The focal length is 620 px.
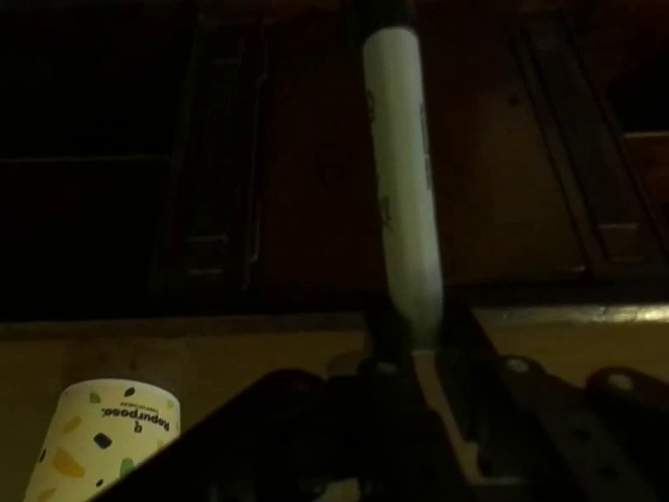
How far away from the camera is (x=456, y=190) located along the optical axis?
32.3cm

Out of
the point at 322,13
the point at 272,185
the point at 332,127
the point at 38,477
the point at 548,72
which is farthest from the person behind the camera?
the point at 322,13

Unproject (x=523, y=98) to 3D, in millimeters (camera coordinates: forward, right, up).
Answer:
(366, 109, 89)

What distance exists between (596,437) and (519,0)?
1.243 feet

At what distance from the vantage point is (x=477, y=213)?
313mm

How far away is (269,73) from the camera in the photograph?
15.21 inches

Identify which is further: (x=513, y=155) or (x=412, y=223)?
(x=513, y=155)

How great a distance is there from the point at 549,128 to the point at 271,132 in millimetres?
156

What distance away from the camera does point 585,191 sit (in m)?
0.322

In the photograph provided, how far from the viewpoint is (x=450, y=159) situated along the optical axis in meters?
0.337

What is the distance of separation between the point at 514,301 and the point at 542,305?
0.47 inches

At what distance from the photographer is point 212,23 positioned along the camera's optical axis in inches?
16.39

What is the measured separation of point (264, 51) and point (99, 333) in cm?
22.1

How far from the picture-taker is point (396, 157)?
0.154m

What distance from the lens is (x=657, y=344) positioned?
285 millimetres

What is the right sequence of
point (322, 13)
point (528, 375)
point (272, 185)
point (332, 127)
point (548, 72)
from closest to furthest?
point (528, 375) → point (272, 185) → point (332, 127) → point (548, 72) → point (322, 13)

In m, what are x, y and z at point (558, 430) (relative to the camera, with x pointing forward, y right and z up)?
(0.101, 0.036, -0.029)

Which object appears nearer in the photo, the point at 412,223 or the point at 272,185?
the point at 412,223

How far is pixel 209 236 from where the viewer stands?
30.3 cm

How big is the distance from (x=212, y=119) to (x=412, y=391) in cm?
27.4

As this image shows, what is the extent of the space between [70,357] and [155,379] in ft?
0.137

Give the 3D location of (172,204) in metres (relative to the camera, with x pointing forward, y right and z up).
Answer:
(0.316, -0.084, 0.024)

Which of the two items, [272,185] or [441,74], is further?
[441,74]
